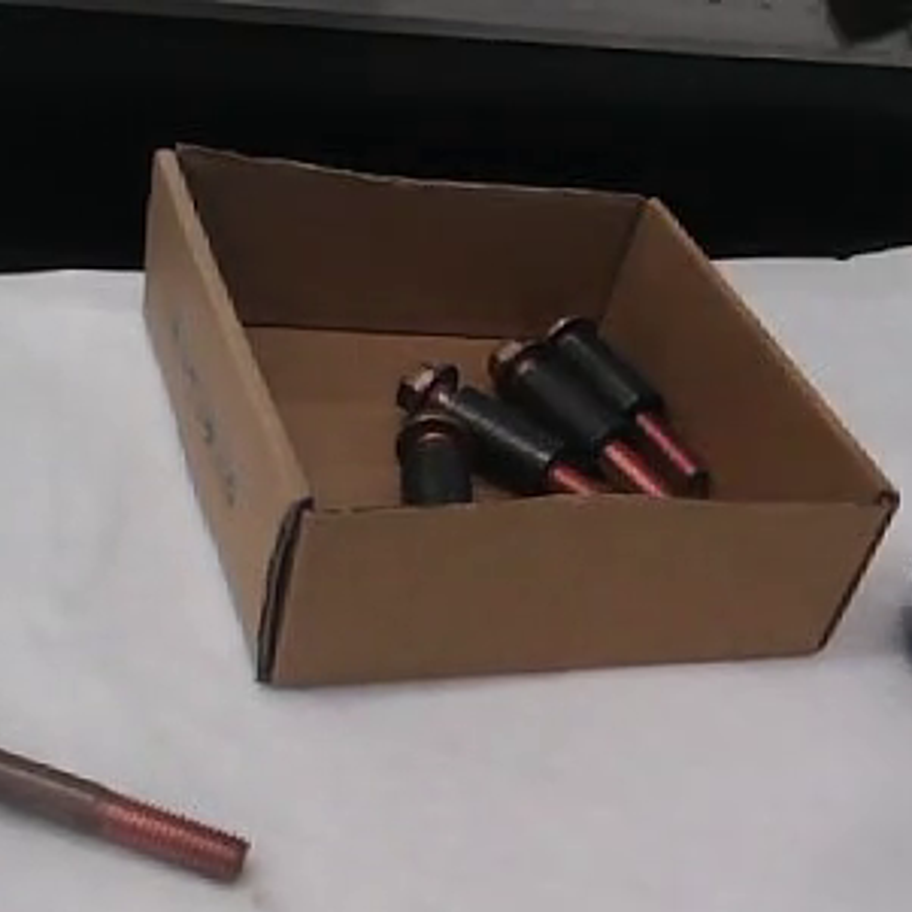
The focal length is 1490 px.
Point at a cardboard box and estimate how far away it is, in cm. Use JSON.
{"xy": [304, 286], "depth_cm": 43.2}
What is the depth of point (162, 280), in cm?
39.9
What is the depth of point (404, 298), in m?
0.444
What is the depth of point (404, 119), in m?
0.506
